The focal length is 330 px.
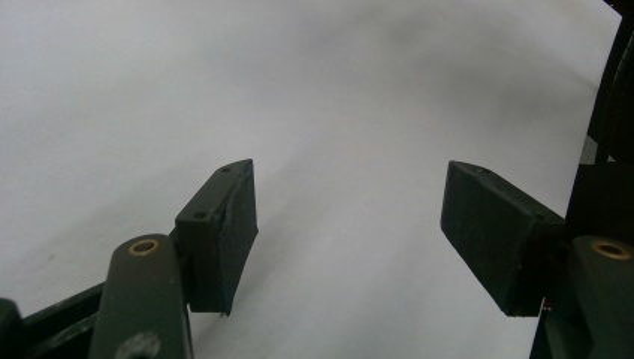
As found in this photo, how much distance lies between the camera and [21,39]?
0.144 m

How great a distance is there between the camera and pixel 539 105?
26.4cm

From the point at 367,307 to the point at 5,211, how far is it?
0.474 feet

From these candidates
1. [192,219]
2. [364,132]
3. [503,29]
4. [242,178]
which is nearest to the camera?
[192,219]

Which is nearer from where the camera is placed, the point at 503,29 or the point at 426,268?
the point at 426,268

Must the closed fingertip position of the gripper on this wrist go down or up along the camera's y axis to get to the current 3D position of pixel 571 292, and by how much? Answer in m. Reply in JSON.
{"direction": "down", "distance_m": 0.020}

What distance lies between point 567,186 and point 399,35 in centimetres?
16.3

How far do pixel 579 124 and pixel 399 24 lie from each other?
175 millimetres

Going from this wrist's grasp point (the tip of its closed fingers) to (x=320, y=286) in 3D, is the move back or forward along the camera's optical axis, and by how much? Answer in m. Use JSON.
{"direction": "forward", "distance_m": 0.030}

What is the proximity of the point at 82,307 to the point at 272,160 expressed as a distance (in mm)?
107

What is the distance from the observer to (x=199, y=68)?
170 millimetres

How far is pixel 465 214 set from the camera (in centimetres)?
9.3

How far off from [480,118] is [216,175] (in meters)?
0.206

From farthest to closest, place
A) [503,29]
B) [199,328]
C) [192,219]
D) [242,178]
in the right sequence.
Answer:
[503,29], [199,328], [242,178], [192,219]

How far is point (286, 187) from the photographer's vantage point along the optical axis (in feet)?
0.515

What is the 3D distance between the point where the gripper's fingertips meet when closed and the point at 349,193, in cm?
5.6

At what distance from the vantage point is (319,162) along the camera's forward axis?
0.169 m

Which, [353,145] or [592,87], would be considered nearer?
[353,145]

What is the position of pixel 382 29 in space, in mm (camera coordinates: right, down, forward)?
(48, -111, 238)

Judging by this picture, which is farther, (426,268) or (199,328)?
(426,268)

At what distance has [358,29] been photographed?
0.228 m

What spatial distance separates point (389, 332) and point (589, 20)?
0.438m

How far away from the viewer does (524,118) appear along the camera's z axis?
249 mm

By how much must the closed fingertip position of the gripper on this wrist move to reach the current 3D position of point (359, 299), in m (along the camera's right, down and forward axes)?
(0.009, 0.052, 0.033)

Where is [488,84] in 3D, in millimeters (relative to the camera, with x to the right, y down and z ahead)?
(134, -75, 253)

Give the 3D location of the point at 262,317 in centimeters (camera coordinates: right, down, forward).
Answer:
(-2.2, 5.5, 12.9)

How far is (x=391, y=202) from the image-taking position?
0.173 meters
